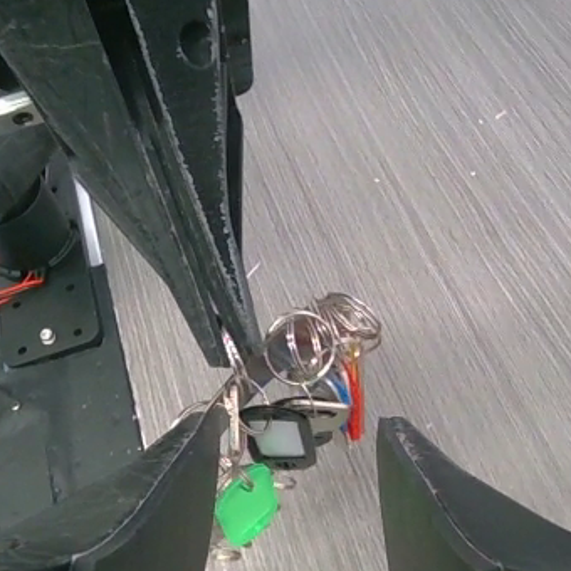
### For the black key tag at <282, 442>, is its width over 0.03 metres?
No

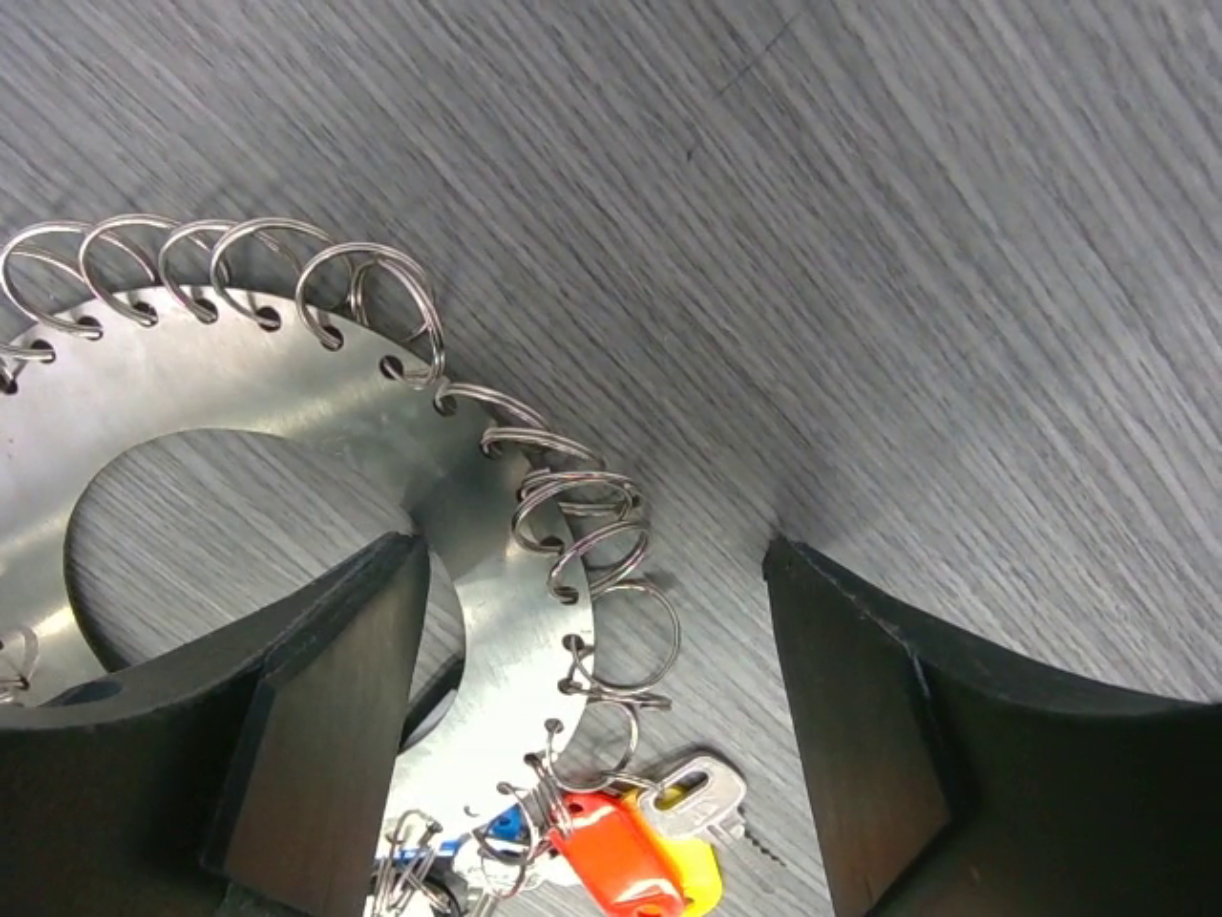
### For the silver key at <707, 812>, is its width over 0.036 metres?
No

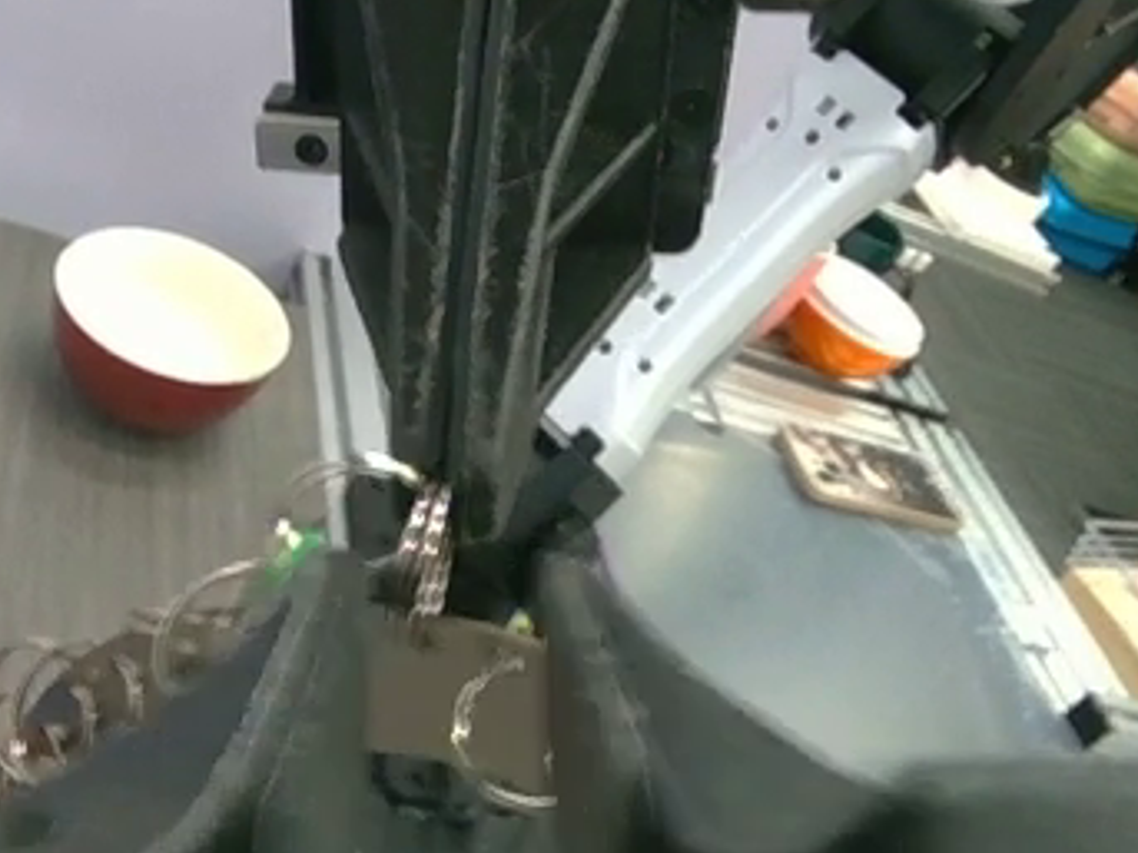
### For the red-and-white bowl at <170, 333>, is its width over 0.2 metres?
No

